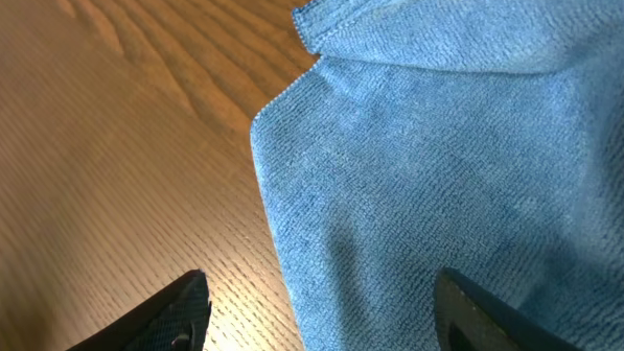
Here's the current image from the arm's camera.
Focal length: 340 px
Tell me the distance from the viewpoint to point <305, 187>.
0.165 m.

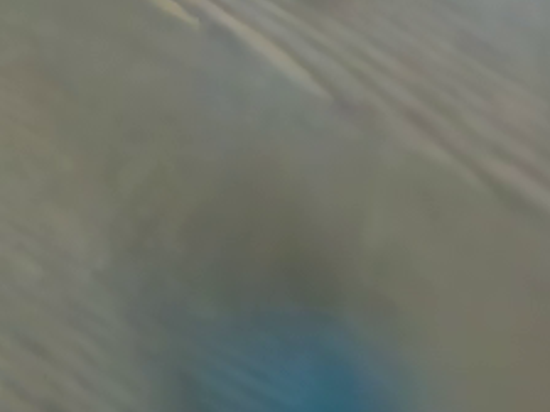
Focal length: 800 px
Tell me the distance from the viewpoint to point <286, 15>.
0.351 m.

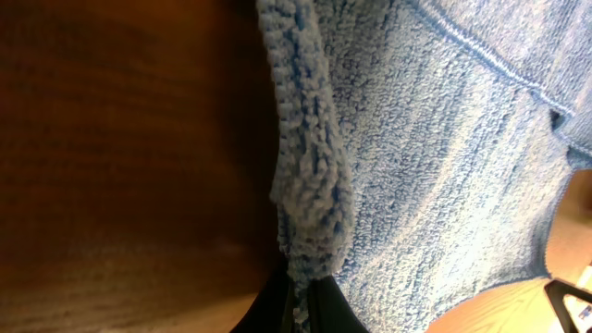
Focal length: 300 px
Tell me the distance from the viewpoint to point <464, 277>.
0.177 m.

